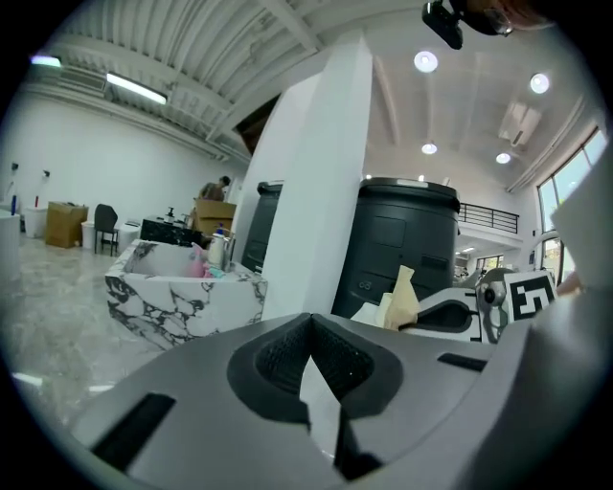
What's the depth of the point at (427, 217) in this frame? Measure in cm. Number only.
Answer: 50.5
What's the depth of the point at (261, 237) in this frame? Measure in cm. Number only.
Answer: 94.1
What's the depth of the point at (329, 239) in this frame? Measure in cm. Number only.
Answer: 45.7
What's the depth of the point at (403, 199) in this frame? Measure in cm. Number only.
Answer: 55.9
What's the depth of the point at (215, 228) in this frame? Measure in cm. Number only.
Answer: 132.1
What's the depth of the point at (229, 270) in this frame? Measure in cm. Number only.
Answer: 56.8
